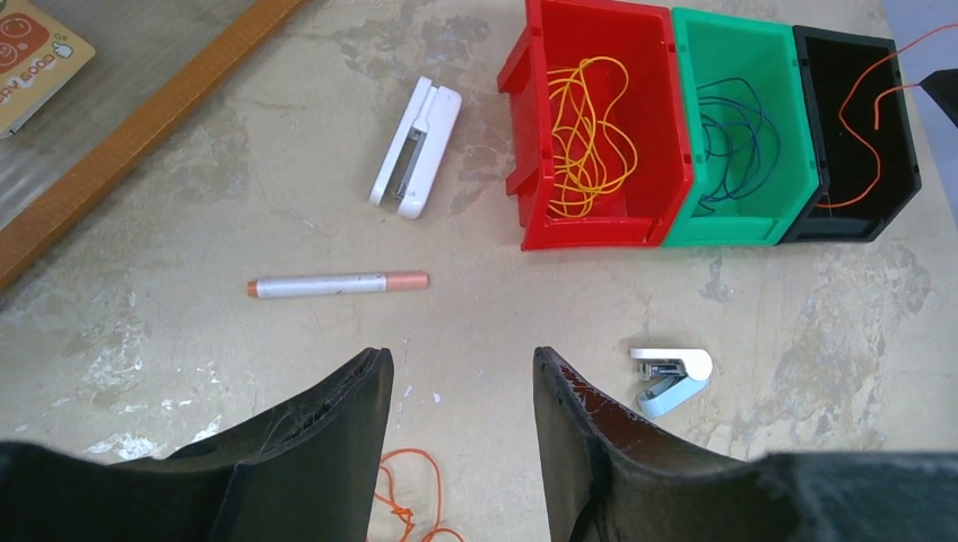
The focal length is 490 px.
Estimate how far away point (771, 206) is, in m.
0.420
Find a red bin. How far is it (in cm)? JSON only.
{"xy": [576, 28], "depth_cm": 36.5}
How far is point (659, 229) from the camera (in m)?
0.380
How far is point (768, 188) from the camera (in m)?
0.423
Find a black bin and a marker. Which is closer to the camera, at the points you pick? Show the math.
Black bin: at (836, 55), depth: about 44.1 cm
Marker: at (284, 287), depth: about 33.0 cm
Depths: 33.0 < 44.1
Closer: marker
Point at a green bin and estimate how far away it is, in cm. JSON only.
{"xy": [737, 50], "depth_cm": 41.4}
